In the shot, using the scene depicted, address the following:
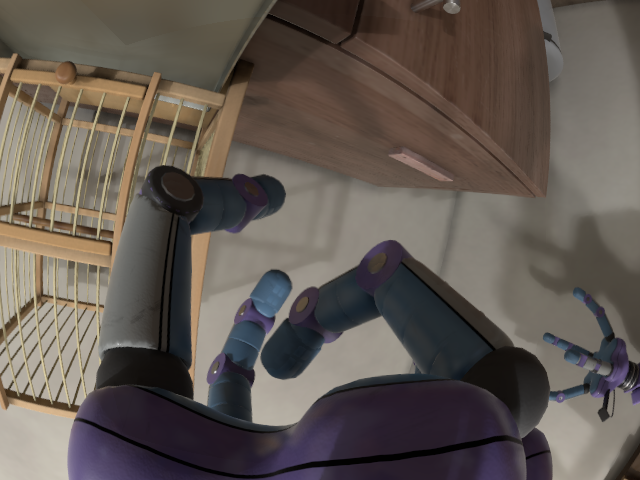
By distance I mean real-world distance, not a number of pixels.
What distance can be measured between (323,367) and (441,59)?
28.87 inches

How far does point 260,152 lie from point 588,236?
0.81m

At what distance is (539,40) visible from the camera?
1.027 ft

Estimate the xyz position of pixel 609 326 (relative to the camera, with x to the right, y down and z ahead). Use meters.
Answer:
(0.562, 0.168, 0.337)

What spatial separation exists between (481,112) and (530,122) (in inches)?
5.97

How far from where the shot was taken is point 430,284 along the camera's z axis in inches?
3.02

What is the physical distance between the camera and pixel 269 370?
118 mm

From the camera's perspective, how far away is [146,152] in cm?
43.8

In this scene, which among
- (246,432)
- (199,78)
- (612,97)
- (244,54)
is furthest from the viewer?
(612,97)

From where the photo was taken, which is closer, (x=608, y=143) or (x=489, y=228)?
(x=608, y=143)

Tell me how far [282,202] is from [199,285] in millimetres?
112

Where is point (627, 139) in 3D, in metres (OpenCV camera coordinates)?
(0.782, -0.256, 0.394)

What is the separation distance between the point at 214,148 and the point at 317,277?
1.632ft

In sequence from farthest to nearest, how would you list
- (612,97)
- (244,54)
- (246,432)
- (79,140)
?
1. (612,97)
2. (79,140)
3. (244,54)
4. (246,432)

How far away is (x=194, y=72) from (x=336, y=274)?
1.828 ft

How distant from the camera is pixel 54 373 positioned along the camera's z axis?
0.38m

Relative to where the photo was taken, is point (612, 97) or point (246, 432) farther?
point (612, 97)

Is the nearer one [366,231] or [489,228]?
[366,231]

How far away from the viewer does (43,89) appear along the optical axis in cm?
24.6

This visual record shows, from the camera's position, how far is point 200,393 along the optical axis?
0.56 meters

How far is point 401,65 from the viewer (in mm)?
168

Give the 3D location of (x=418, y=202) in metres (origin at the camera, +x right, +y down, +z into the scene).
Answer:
(0.285, -0.108, 0.795)

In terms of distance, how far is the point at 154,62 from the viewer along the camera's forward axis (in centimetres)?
18.5
